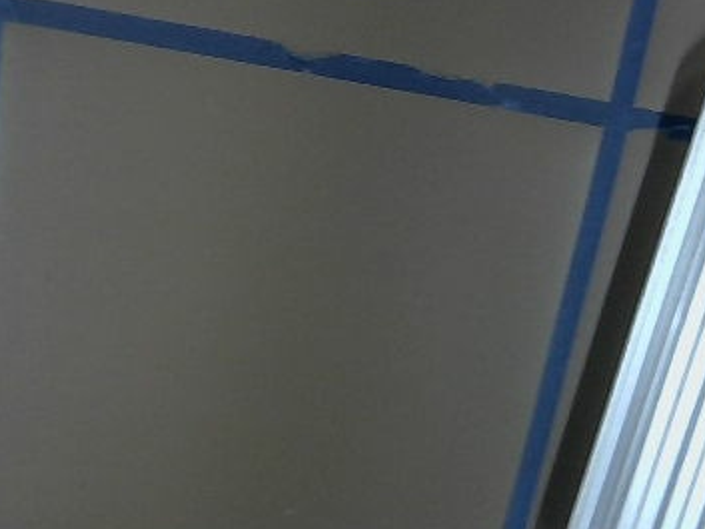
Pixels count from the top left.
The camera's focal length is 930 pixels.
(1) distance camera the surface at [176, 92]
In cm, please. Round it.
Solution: Approximately 36 centimeters.
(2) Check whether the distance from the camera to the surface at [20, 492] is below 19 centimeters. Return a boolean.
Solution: False
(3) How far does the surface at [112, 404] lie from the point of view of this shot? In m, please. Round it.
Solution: Approximately 0.39 meters.
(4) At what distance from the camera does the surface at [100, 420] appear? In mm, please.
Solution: Approximately 395 millimeters.
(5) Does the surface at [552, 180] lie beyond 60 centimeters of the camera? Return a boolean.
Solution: False
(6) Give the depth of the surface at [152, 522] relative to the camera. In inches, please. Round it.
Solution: Approximately 16 inches.
